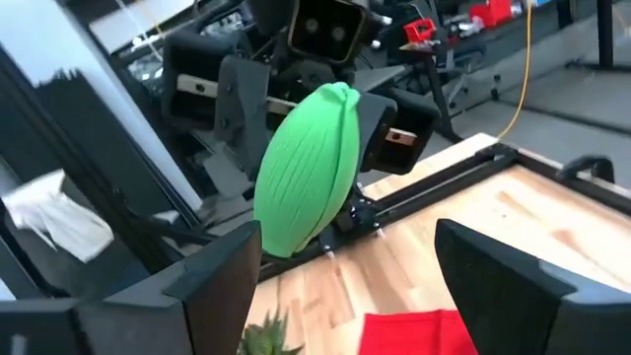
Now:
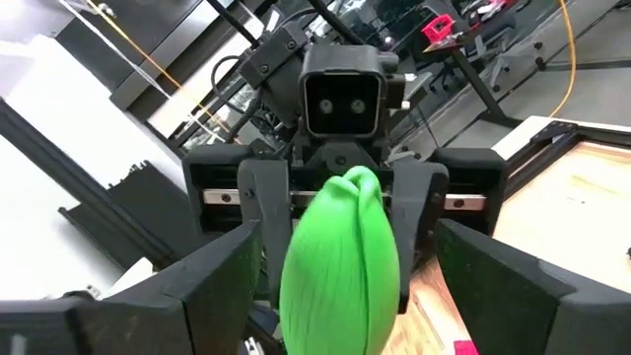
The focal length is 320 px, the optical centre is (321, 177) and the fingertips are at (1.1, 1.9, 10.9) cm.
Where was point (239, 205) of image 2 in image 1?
[213, 98]
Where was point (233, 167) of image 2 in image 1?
[214, 60]
